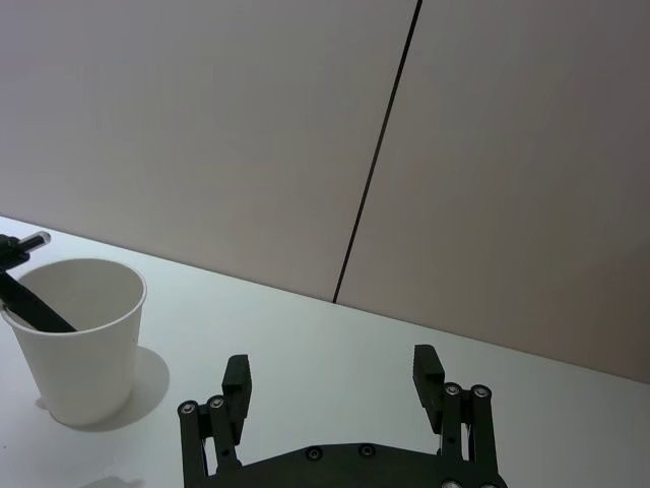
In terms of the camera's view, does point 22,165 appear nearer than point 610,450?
No

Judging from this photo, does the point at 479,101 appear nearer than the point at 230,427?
No

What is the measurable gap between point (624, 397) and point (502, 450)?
0.213 m

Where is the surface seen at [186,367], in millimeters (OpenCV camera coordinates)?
(-131, 119, 384)

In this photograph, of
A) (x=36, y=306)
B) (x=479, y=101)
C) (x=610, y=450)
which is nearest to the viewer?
(x=36, y=306)

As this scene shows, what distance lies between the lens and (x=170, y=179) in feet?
1.519

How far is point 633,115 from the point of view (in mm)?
358

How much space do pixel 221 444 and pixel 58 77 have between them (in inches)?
17.78

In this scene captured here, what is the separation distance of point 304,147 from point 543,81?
0.760ft

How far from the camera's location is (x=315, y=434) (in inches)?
14.10

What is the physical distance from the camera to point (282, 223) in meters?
0.469

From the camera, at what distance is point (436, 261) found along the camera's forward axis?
0.462 meters

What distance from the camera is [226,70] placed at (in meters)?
0.394

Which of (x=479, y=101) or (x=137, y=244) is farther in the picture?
(x=137, y=244)

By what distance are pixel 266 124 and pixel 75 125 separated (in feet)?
0.731

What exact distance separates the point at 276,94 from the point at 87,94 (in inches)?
8.25

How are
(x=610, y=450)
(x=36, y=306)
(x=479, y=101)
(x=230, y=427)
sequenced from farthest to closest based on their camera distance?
(x=610, y=450), (x=479, y=101), (x=36, y=306), (x=230, y=427)

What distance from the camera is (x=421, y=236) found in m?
0.449

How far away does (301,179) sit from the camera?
43.8cm

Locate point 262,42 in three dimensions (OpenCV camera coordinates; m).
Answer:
(-0.057, -0.192, 0.377)

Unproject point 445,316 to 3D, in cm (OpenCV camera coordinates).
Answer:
(15.3, 9.0, 49.8)

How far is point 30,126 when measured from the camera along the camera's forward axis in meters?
0.454

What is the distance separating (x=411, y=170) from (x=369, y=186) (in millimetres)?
48
